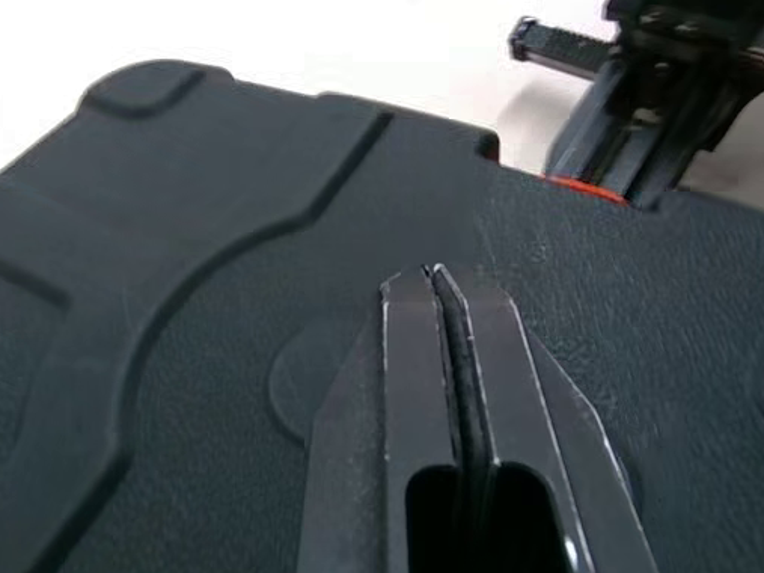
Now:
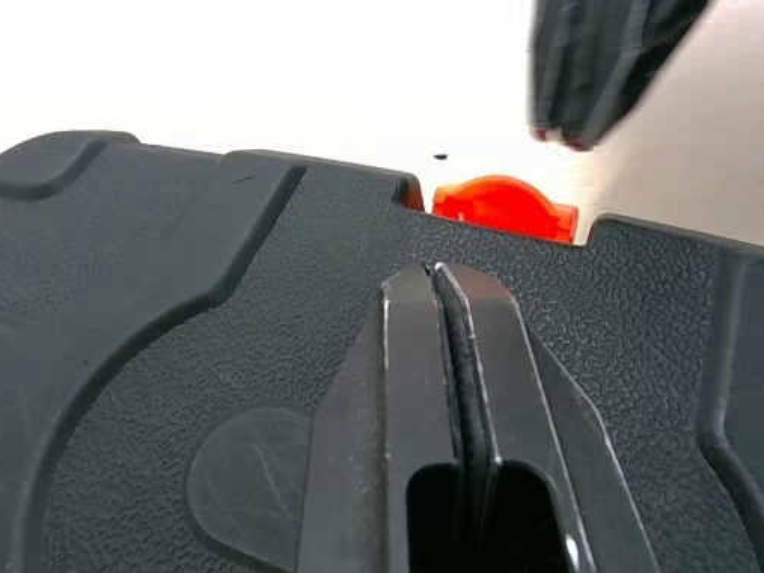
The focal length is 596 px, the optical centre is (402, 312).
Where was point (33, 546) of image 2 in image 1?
[128, 417]
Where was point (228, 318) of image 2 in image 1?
[313, 240]
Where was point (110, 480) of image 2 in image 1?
[199, 369]
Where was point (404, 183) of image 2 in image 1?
[487, 133]
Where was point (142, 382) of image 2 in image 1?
[231, 288]
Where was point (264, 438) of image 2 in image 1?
[342, 346]
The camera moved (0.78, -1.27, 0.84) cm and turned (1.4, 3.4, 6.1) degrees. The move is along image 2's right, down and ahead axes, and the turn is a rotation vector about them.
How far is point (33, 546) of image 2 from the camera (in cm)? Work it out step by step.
Same point in image 1: (128, 417)
Lens distortion: small
Without the rotation = (128, 417) rotated by (-1.4, -3.4, -6.1) degrees = (96, 467)
Disparity in y = 467 - 546 = -79 px
Pixels from centre = 467 - 312 = 155 px
Depth = (focal length * move down - pixels from centre * move ahead) / disparity = (596 * (-1.27) - 155 * 0.84) / (-79) = (-756.92 - 130.2) / (-79) = -887.12 / (-79) = 11.2 cm
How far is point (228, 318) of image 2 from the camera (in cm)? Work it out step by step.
Same point in image 1: (313, 240)
Lens distortion: small
Without the rotation = (313, 240) rotated by (-1.4, -3.4, -6.1) degrees = (270, 266)
Disparity in y = 266 - 318 = -52 px
Pixels from centre = 266 - 312 = -46 px
Depth = (focal length * move down - pixels from centre * move ahead) / disparity = (596 * (-1.27) - (-46) * 0.84) / (-52) = (-756.92 - (-38.64)) / (-52) = -718.28 / (-52) = 13.8 cm
